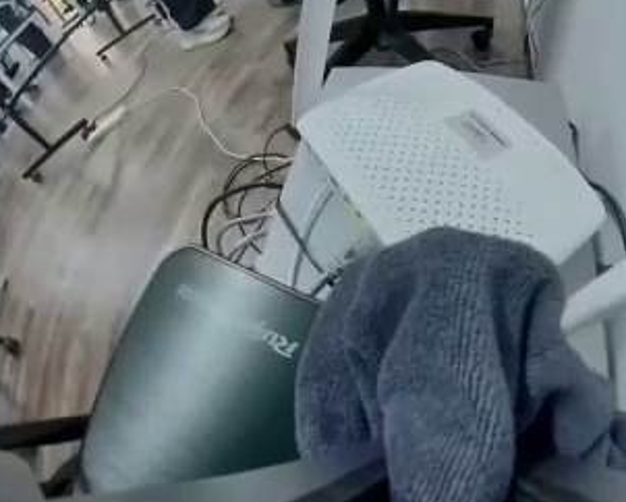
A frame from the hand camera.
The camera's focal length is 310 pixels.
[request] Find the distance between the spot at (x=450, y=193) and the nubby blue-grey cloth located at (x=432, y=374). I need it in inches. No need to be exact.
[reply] About 5 in
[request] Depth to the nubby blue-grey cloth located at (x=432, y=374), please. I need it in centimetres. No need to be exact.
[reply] About 6 cm
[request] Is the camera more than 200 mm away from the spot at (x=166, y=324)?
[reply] No
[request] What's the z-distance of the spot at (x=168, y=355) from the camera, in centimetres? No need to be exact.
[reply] About 15 cm
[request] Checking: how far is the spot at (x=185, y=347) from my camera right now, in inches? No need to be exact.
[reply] About 6 in
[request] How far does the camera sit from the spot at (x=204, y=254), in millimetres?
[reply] About 171 mm
